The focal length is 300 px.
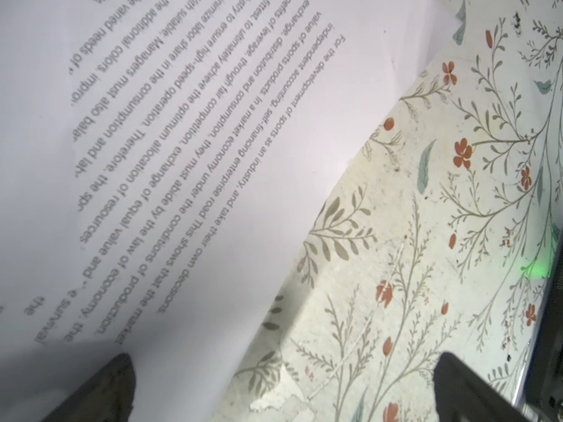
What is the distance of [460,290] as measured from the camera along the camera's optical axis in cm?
18.4

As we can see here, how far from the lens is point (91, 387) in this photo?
0.080 metres

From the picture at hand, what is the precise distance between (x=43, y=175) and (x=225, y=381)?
88mm

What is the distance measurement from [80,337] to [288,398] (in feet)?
0.265

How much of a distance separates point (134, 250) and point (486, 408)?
104 mm

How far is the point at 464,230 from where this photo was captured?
18.6 centimetres

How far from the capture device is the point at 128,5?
9.8 centimetres

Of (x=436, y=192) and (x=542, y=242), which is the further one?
(x=542, y=242)

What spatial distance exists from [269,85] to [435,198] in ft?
0.370

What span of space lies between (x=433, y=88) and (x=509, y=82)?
0.283ft

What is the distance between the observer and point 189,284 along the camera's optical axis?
0.356ft

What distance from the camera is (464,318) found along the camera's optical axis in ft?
0.607

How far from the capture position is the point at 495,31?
0.671 ft

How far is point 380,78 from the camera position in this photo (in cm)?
15.3

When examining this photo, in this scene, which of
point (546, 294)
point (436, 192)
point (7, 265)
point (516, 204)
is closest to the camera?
point (7, 265)

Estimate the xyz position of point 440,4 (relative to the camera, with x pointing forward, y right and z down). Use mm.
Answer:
(176, 95, -115)

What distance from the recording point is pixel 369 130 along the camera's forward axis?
0.149m

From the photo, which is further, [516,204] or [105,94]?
[516,204]

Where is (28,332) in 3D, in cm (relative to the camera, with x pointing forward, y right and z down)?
(8.7, -7.1, 3.2)

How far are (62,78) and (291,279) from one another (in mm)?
102

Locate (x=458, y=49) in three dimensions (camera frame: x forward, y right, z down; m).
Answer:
(0.184, 0.109, -0.094)

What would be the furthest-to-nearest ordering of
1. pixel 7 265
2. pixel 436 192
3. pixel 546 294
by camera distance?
pixel 546 294 → pixel 436 192 → pixel 7 265

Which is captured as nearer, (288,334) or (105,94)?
(105,94)
